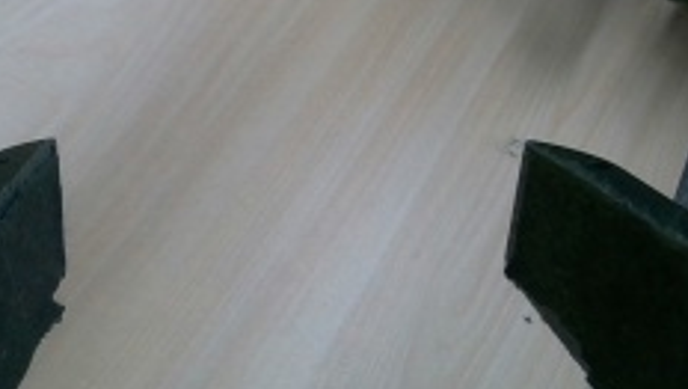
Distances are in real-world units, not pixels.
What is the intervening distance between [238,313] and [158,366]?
0.03 m

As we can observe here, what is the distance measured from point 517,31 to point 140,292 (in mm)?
212

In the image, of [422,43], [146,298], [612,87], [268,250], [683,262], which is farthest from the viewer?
[612,87]

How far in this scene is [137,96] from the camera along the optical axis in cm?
21.9

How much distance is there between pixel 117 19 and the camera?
22.3 centimetres

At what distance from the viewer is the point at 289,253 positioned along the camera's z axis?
23.2cm

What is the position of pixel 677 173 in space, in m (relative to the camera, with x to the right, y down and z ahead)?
(0.155, -0.011, 0.334)

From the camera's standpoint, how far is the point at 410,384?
0.24 metres

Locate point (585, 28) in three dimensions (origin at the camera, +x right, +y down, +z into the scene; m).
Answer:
(0.117, -0.082, 0.334)

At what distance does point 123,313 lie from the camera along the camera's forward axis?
7.87 inches

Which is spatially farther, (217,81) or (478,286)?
(478,286)

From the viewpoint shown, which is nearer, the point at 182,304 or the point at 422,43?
the point at 182,304

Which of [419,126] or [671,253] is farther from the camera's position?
[419,126]

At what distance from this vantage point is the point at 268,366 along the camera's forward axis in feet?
0.72

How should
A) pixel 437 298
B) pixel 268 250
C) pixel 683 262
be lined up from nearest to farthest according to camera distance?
pixel 683 262 < pixel 268 250 < pixel 437 298

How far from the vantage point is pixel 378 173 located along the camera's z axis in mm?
258

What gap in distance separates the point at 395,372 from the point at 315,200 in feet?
0.22

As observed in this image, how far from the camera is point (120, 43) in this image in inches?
8.69

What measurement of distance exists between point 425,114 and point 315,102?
5.0 centimetres

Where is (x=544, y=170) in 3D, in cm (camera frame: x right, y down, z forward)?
(2.7, -0.4, 9.6)

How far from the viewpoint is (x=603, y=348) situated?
3.40 inches

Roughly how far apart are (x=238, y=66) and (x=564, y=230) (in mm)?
172

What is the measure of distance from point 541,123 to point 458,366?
11.7 cm
